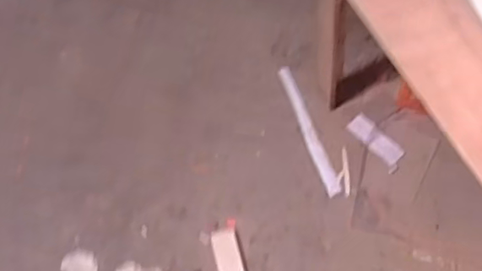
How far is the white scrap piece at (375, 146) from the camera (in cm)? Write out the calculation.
Opposite edges: (352, 119), (399, 162)
Actual size ≈ 18.2 cm
Size in the image = √((399 - 352)² + (162 - 119)²) = 64 px
Focal length ≈ 590 px
Distance from the camera = focal length · actual size / size in the image = 590 · 18.2 / 64 = 167.8 cm
